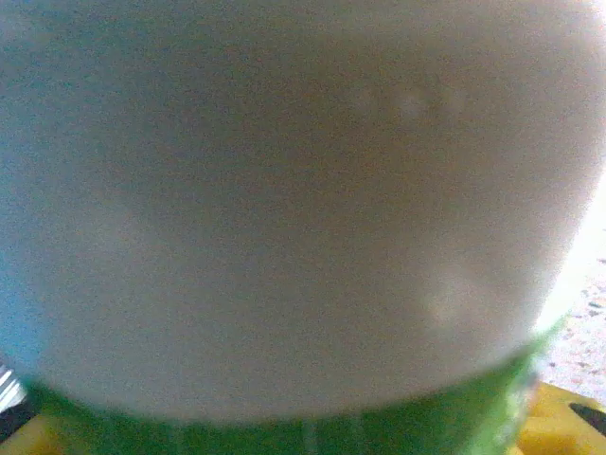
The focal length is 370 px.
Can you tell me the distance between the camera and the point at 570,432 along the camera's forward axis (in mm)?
55

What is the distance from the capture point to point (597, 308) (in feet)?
0.327

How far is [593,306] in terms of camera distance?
100 millimetres

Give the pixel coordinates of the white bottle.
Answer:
(285, 190)

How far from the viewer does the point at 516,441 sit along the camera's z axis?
58mm

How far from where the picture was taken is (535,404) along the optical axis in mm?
63

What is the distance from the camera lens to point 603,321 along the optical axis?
10.2cm

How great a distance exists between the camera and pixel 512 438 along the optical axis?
2.30 inches

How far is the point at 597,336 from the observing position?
10.8 cm
